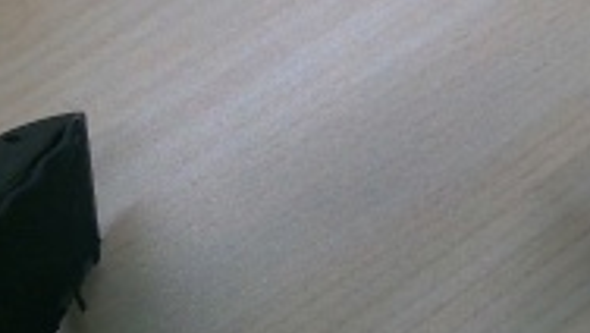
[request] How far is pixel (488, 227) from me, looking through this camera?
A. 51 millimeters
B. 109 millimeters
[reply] B
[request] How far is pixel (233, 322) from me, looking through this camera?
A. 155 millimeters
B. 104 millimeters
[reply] B
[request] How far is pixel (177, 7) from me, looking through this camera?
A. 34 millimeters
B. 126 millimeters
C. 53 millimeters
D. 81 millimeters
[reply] B
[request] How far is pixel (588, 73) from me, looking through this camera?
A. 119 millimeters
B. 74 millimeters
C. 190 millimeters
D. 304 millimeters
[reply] A
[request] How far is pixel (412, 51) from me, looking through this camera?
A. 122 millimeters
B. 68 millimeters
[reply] A
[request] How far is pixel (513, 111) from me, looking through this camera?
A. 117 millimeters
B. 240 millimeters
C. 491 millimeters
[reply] A
